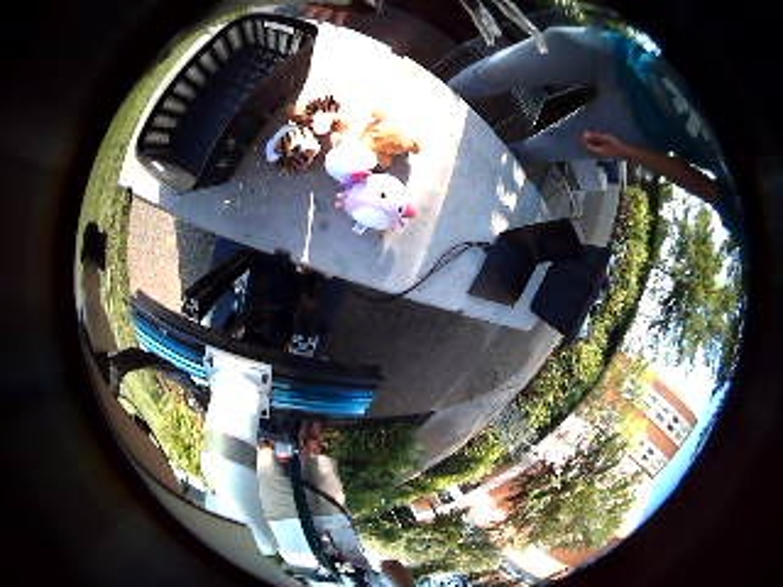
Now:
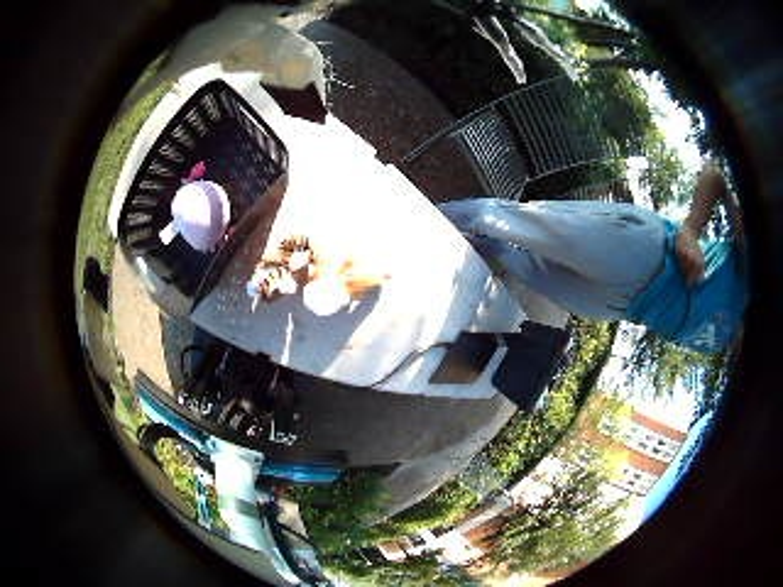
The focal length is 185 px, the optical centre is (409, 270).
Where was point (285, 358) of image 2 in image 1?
[306, 253]
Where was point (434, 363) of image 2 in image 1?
[473, 268]
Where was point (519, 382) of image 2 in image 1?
[560, 305]
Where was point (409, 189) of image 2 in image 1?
[428, 75]
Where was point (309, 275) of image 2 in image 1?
[333, 142]
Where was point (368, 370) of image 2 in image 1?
[400, 270]
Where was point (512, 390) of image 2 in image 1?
[553, 313]
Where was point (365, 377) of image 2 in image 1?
[398, 280]
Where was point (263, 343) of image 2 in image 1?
[281, 236]
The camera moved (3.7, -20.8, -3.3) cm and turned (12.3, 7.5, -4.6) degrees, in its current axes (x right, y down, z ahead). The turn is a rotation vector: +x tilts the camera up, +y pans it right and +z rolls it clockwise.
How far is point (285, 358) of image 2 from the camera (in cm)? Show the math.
Same point in image 1: (306, 253)
Lens distortion: too large to triangulate
Estimated depth ~ 39.5 cm
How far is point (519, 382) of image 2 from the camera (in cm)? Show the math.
Same point in image 1: (560, 305)
Lens distortion: too large to triangulate
Estimated depth ~ 76.8 cm
